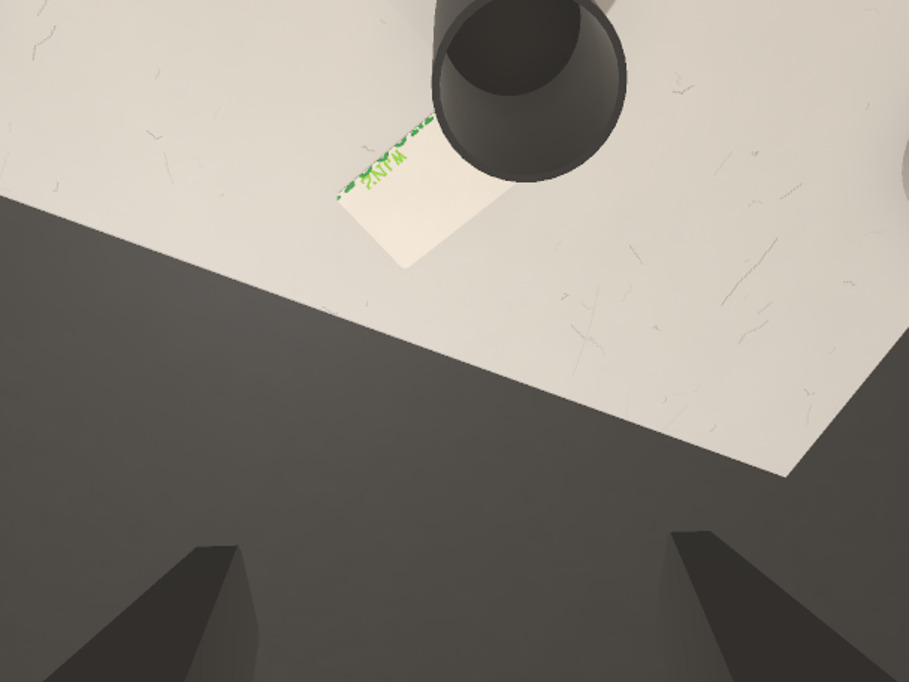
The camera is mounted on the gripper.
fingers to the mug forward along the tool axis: 0.35 m
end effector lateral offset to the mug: right: 0.04 m
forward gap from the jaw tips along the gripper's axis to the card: 0.35 m
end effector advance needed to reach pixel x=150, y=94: 0.36 m
